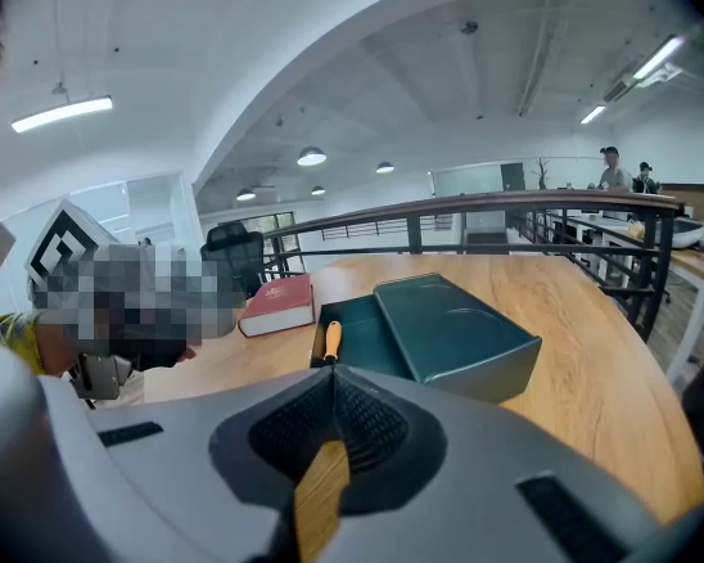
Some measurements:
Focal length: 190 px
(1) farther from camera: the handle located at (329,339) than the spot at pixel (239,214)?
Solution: Nope.
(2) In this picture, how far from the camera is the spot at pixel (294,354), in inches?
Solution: I'd say 13.3 in.
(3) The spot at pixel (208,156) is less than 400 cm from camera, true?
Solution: Yep.
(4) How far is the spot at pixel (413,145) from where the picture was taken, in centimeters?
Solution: It's roughly 480.5 cm from the lens.
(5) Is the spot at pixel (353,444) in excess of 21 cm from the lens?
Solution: Nope.
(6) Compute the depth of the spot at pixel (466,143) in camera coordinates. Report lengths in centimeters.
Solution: 404.7 cm.
